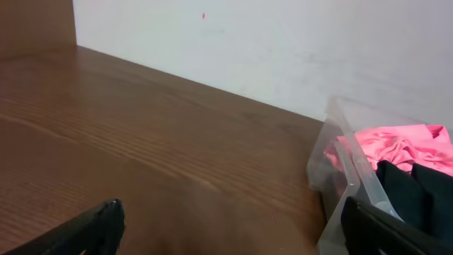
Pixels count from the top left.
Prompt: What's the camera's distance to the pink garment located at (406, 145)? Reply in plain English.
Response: It's 31.1 cm away.

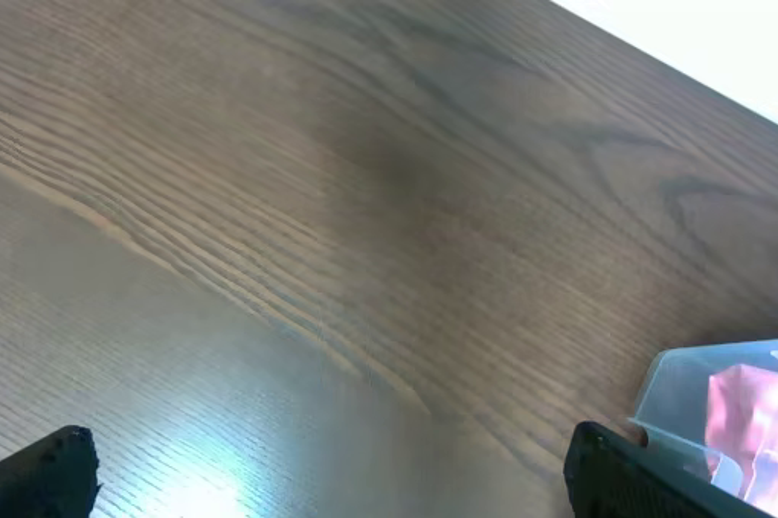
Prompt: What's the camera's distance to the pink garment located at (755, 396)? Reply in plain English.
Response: It's 32.0 cm away.

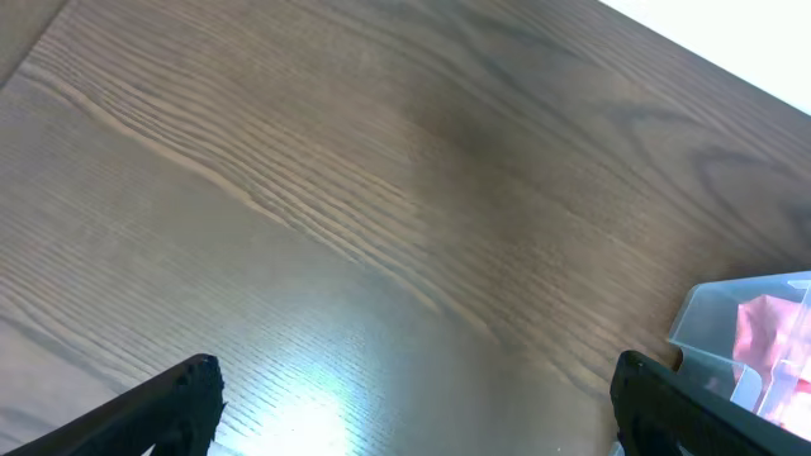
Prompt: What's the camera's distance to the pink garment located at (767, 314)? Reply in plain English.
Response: It's 32.6 cm away.

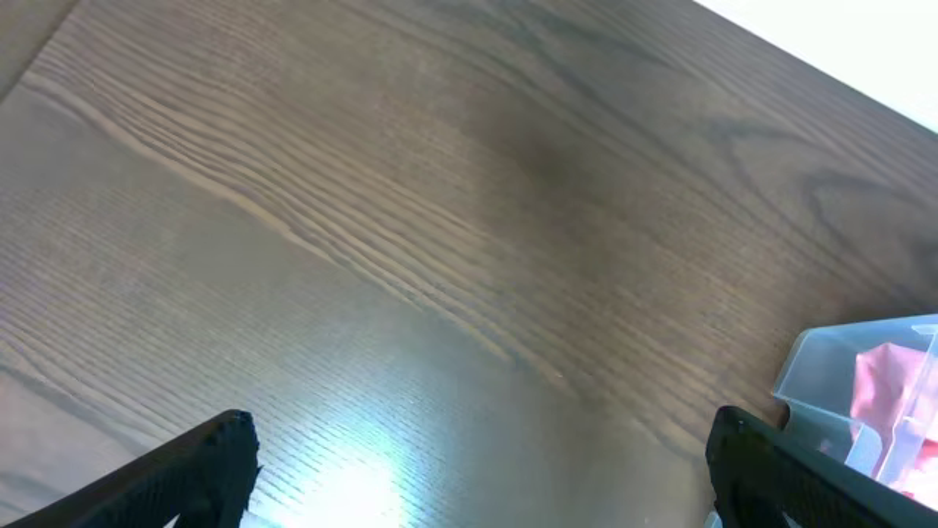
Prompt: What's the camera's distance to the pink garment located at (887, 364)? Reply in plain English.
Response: It's 32.6 cm away.

